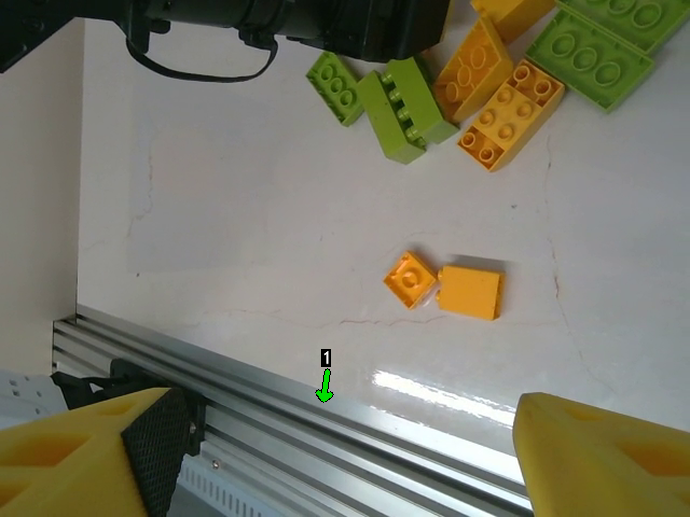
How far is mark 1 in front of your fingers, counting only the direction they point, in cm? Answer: 21.1 centimetres.
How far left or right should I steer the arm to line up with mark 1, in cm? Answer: 2.0 centimetres to the left.
